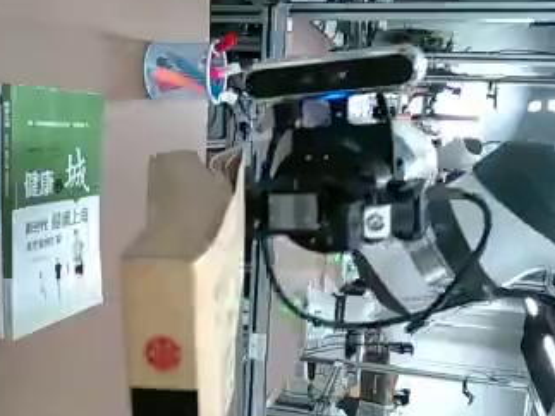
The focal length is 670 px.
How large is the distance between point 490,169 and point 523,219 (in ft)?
0.147

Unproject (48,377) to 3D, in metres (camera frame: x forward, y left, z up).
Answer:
(0.750, 0.269, -0.198)

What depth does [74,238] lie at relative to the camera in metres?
0.707

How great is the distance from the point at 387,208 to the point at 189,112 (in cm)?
80.1

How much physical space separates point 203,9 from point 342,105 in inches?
32.91

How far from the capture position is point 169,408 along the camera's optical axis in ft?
0.302

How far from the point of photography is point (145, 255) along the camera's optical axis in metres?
0.088

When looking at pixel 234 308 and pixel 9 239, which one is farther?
pixel 9 239

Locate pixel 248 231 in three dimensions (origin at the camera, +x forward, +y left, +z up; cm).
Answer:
(41.2, 1.8, -1.5)

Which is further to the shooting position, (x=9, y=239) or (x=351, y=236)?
(x=9, y=239)

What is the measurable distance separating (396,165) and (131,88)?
1.967ft

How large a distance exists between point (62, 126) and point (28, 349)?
0.814 ft

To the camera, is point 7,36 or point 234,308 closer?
point 234,308

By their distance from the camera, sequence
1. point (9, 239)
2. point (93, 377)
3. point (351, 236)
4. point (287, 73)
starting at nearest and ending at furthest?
1. point (351, 236)
2. point (287, 73)
3. point (9, 239)
4. point (93, 377)

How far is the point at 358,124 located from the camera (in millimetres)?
421

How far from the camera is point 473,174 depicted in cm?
50.9

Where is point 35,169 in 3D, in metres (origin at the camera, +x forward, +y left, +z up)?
(0.628, 0.231, 0.037)

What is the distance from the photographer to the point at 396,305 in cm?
50.0

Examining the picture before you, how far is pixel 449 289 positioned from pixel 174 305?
0.412 metres

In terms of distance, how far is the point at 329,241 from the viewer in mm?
407

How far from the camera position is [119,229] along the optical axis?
91.7 cm

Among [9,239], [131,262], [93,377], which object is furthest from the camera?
[93,377]

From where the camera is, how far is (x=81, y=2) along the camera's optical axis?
0.784 m
